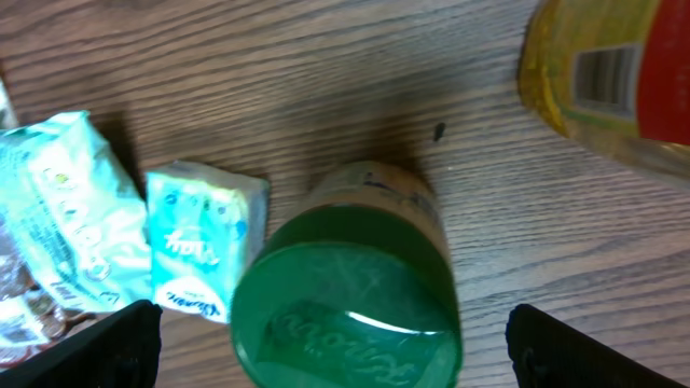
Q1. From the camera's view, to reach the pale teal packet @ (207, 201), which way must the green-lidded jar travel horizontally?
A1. left

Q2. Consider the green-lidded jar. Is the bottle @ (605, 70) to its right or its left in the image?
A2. right

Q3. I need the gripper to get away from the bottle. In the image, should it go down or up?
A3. down

